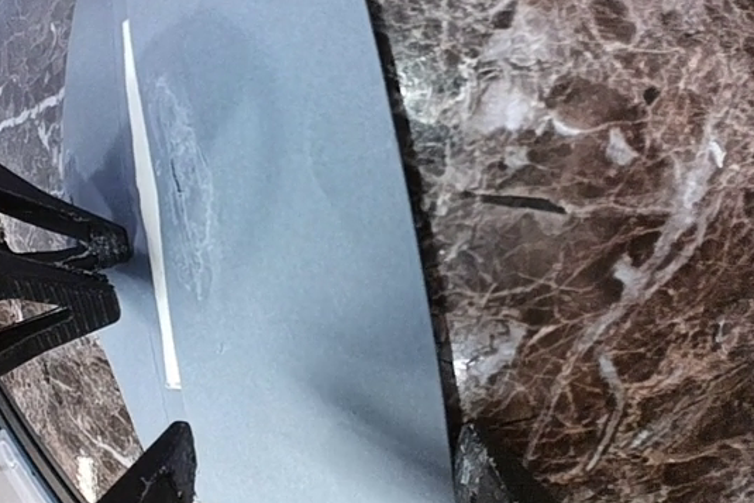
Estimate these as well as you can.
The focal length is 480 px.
What move in the plane perpendicular to the gripper's axis makes the tool tip face the grey envelope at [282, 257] head-on? Reply in plain English. 1.1 cm left and 2.2 cm up, roughly.
Along the approach direction, how far must the gripper still advance to reach the grey envelope? Reply in plain English. It's 4.1 cm.
